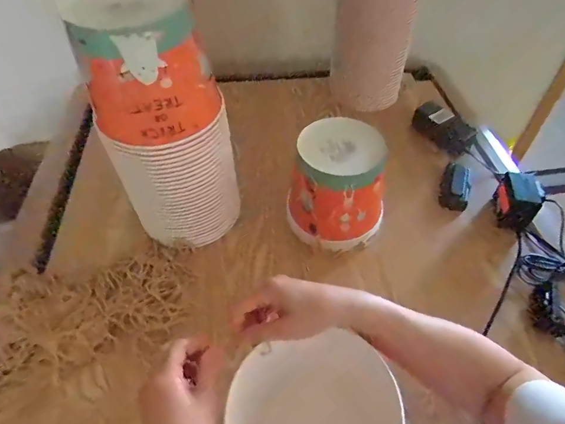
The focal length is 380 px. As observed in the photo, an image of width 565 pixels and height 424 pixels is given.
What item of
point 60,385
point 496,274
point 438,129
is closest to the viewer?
point 60,385

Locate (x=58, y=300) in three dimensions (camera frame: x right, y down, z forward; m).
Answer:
(-0.302, 0.120, 0.538)

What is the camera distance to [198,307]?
0.547m

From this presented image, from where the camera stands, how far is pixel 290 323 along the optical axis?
15.02 inches

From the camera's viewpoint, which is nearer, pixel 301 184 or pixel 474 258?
pixel 301 184

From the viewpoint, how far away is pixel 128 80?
1.337ft

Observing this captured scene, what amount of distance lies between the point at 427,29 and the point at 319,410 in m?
0.952

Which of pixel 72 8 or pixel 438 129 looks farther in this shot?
pixel 438 129

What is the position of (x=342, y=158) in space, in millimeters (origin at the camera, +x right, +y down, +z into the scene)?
(87, -77, 540)

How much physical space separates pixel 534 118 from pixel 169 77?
4.124 ft

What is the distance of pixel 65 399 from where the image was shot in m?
0.486

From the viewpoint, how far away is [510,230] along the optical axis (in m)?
0.623

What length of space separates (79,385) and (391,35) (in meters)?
0.841

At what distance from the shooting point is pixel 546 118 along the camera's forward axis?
1171mm

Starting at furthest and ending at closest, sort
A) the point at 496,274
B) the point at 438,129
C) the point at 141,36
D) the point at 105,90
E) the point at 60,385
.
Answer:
the point at 438,129 → the point at 496,274 → the point at 60,385 → the point at 105,90 → the point at 141,36

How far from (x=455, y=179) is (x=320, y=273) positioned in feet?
1.067

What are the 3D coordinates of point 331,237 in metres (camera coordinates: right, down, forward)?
(0.078, 0.039, 0.587)

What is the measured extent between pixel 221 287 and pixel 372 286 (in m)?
0.235

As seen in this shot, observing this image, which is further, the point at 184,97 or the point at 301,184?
the point at 301,184

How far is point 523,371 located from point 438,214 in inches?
13.66

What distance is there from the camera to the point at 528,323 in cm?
52.8

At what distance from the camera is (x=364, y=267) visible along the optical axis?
0.597 meters

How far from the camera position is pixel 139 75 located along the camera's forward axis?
1.329 ft
